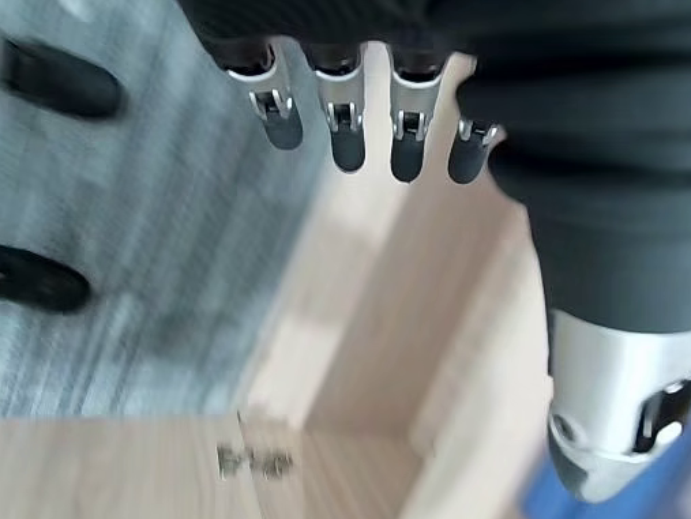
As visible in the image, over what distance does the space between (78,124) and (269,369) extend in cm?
38.3

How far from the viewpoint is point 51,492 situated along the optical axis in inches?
17.66

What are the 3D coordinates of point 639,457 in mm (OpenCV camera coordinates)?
(49, 33, 66)

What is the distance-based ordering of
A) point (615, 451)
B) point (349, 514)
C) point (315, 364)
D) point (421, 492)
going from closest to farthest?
point (615, 451), point (421, 492), point (349, 514), point (315, 364)

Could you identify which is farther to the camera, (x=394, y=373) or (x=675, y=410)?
(x=394, y=373)

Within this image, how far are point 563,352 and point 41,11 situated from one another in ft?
2.042

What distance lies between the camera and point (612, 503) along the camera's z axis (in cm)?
29.9

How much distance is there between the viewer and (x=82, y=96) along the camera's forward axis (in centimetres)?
50.5

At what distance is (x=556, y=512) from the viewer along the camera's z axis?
32.2cm

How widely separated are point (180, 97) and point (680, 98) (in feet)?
1.957

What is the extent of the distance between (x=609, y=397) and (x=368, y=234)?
563 millimetres

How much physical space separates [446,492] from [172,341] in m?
0.459

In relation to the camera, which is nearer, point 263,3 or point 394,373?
point 263,3

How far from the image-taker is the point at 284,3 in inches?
2.71

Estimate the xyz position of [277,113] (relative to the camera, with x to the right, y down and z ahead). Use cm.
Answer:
(-2.5, -5.4, 16.4)

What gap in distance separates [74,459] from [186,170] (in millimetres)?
369

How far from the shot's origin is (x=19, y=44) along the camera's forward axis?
1.577 feet

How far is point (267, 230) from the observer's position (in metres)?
0.628

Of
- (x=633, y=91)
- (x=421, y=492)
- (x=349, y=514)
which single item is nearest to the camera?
(x=633, y=91)

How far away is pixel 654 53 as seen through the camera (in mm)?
42

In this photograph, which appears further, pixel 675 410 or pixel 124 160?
pixel 124 160

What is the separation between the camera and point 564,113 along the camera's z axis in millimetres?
48

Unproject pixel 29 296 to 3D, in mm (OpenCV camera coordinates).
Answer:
(-374, 45, 535)
